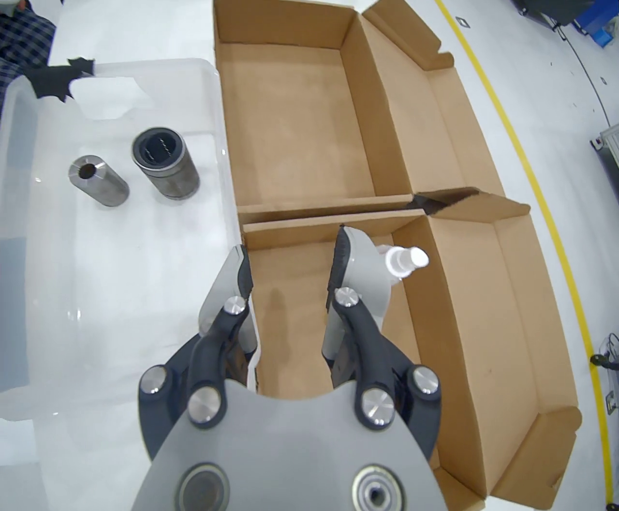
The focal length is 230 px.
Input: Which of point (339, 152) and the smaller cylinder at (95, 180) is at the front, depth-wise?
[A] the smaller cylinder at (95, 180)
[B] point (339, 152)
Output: [A]
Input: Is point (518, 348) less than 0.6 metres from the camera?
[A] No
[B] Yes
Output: [B]
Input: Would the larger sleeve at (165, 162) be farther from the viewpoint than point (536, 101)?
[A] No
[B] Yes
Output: [A]
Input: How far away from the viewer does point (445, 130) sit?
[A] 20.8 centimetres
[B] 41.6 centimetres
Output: [B]
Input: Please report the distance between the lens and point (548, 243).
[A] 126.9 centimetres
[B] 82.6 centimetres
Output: [A]
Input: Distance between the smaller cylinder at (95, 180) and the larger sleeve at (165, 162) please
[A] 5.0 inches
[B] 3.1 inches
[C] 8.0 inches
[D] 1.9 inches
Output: [B]
